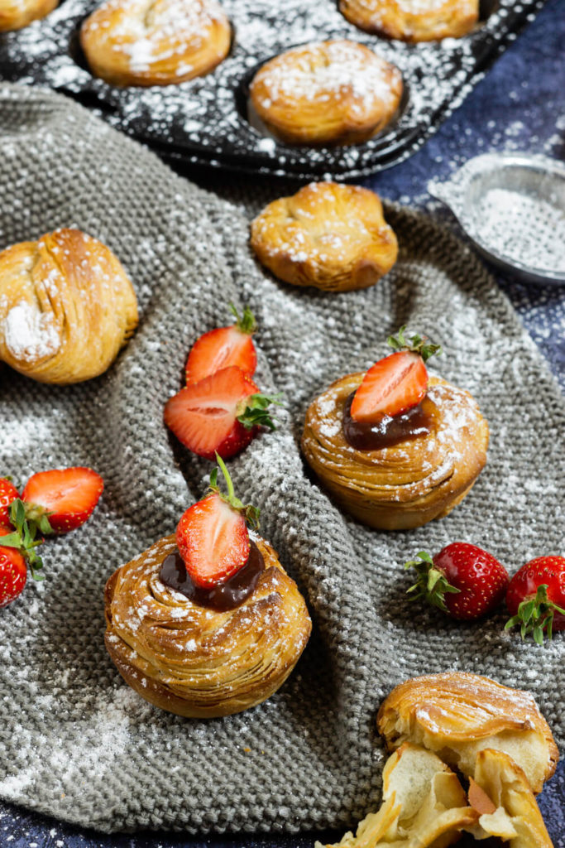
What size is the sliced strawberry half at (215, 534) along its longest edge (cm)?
5.0 centimetres
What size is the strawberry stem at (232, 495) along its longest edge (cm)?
3.4 centimetres
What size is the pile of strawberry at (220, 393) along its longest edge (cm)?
6.8 centimetres
